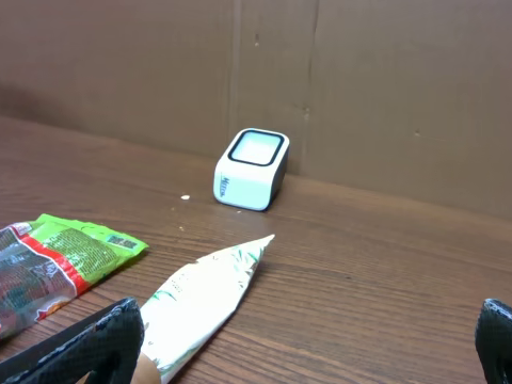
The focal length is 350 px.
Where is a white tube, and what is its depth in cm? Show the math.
Position in the image: (193, 303)
Edges: (178, 271), (227, 317)
Size in pixels = √((227 − 178)² + (317 − 271)²) = 67 px
Actual size ≈ 6.1 cm
Depth = focal length × actual size ÷ size in pixels = 350 × 6.1 ÷ 67 = 31.9 cm
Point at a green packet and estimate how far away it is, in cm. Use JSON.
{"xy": [36, 265], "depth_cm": 31.7}
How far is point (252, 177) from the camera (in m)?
0.502
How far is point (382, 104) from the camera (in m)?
0.585
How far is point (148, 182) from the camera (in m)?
0.566
